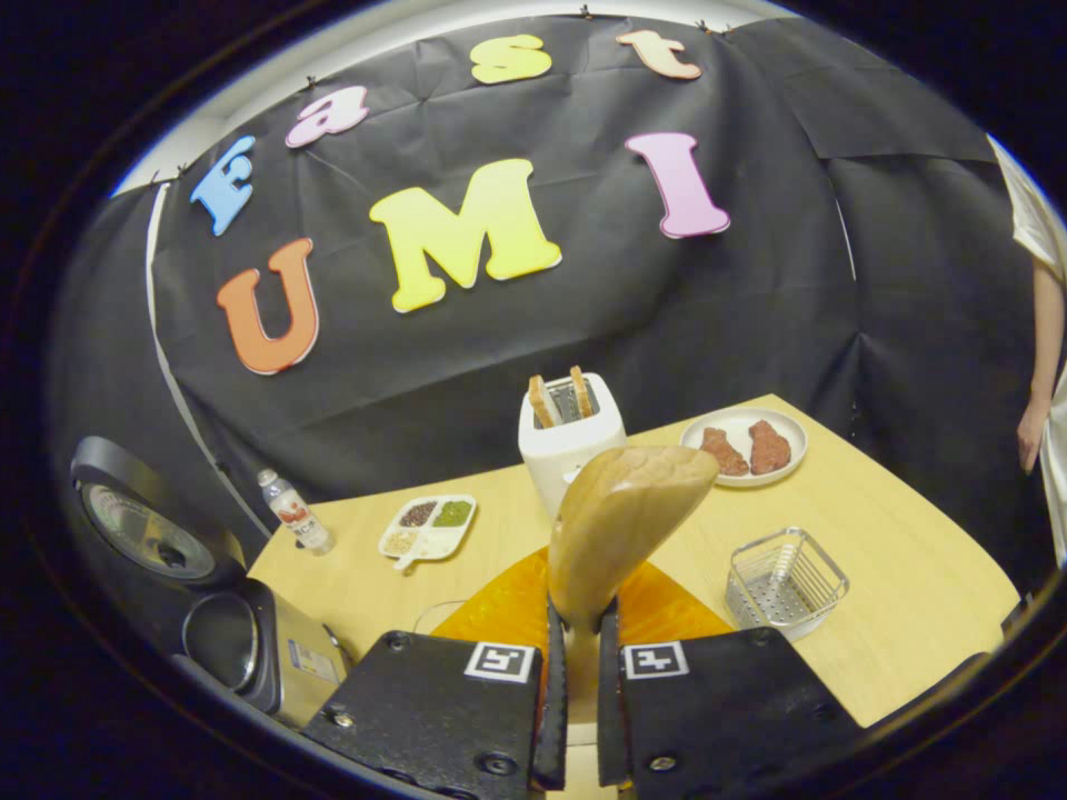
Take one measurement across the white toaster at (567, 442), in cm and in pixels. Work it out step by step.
Physical span ≈ 12.0 cm
Endpoints: (525, 462), (620, 418)
Span in the image = sqrt((620 - 525)^2 + (462 - 418)^2) = 105 px
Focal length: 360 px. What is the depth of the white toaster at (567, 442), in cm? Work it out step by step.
Distance = focal length * physical span / span in the image = 360 * 12.0 / 105 = 41.1 cm
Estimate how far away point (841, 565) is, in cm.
26.2
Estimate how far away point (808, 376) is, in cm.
75.8
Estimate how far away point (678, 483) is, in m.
0.073
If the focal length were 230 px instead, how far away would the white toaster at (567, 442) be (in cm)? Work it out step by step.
Distance = focal length * physical span / span in the image = 230 * 12.0 / 105 = 26.3 cm
